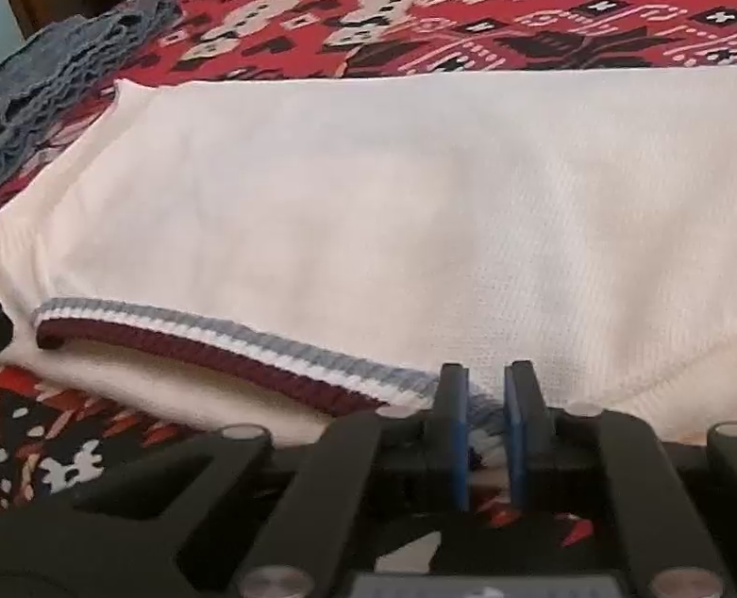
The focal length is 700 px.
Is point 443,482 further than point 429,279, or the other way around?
point 429,279

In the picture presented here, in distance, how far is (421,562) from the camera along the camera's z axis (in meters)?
0.156

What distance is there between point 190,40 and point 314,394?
42.5 cm

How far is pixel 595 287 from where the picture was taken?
19.1cm

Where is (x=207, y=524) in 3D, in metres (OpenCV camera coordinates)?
(-0.017, 0.024, 0.069)

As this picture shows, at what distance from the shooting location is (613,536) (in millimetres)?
66

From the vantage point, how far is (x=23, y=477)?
0.219 metres

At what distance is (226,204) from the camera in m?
0.283

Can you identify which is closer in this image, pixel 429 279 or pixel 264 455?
pixel 264 455

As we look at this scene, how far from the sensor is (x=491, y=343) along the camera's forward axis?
0.190 metres

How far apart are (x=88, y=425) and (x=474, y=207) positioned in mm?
154

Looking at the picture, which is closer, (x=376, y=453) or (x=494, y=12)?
(x=376, y=453)

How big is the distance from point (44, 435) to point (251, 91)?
0.703ft

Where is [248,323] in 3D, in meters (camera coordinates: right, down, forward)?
(-0.039, 0.008, 0.228)

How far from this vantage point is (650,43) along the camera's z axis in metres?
0.310

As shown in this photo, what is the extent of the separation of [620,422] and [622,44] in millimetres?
281

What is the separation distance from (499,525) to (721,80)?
0.197 m

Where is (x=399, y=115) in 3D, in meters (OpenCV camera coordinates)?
(0.013, -0.079, 0.297)

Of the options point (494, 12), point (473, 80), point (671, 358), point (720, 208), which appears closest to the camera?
point (671, 358)

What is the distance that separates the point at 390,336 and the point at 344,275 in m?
0.034

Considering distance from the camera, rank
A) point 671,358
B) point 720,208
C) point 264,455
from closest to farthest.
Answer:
point 264,455
point 671,358
point 720,208

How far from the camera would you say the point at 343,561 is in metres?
0.064

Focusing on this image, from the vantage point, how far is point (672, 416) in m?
0.153
